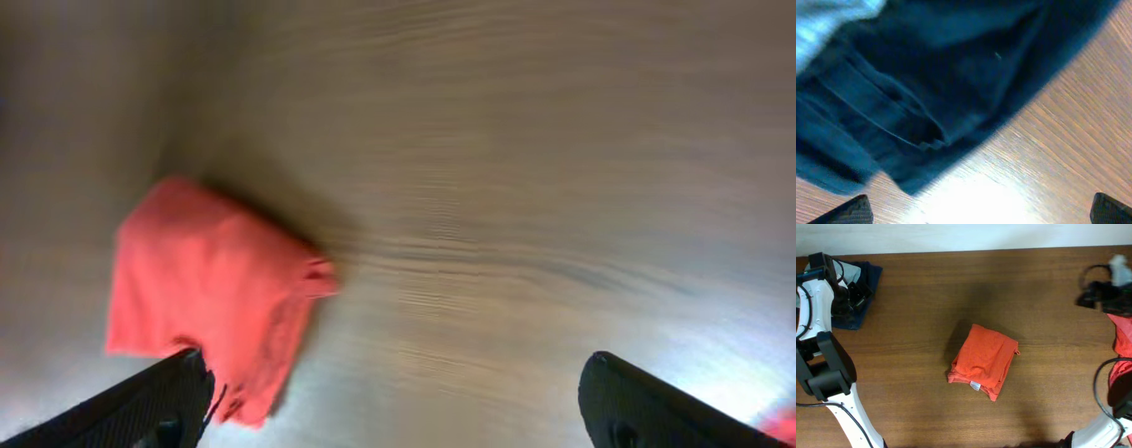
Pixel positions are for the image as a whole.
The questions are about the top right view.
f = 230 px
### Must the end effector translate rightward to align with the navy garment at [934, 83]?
no

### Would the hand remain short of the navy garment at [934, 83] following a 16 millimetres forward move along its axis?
yes

